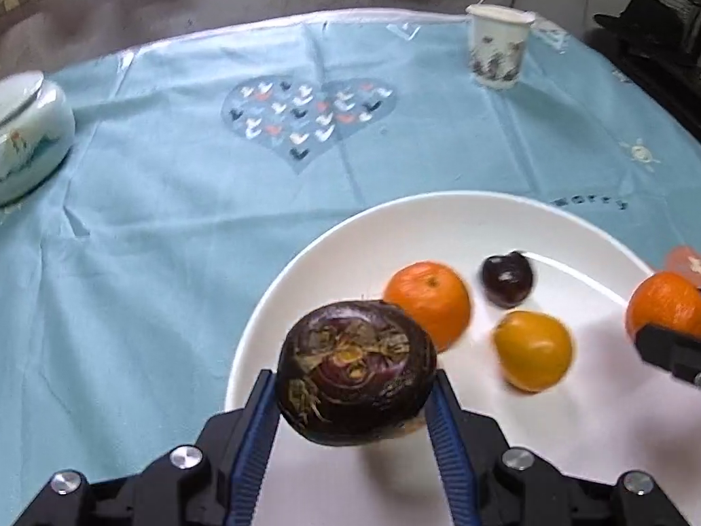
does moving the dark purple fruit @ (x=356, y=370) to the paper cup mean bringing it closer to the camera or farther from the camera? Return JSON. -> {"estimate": "farther"}
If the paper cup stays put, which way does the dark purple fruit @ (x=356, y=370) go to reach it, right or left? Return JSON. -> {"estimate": "right"}
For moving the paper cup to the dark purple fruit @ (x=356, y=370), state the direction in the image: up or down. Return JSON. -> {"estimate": "down"}
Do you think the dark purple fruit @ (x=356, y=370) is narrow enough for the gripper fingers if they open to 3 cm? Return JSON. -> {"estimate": false}
